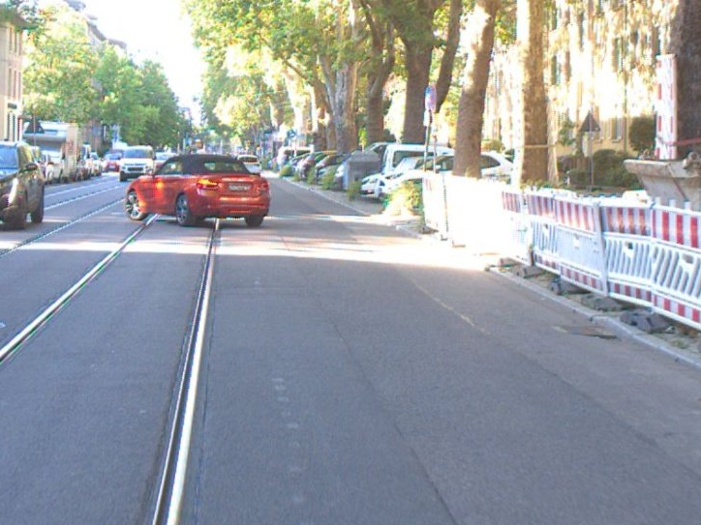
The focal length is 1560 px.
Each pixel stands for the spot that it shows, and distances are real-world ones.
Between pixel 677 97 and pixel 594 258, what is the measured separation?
383 centimetres

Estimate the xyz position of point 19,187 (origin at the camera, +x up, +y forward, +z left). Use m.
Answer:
(1.37, 29.70, 6.34)

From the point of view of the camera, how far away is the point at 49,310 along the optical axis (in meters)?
15.0

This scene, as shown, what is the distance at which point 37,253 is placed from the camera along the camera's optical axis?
2259 cm

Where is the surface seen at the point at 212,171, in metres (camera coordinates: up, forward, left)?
(1.76, 31.59, 2.79)

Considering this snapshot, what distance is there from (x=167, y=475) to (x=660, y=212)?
8.02m

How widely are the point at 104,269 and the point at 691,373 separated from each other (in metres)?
9.97

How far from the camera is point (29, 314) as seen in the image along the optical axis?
14.4 metres

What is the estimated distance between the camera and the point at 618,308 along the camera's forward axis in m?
16.5

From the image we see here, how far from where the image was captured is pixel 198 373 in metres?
10.8

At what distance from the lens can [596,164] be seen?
64625mm

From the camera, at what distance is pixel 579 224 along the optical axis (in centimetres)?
1759

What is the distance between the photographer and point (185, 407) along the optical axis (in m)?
9.55

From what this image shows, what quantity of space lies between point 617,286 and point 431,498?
383 inches

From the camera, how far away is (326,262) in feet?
71.8

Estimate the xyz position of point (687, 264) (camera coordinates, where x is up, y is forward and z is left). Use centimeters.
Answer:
(0, 1384, -294)
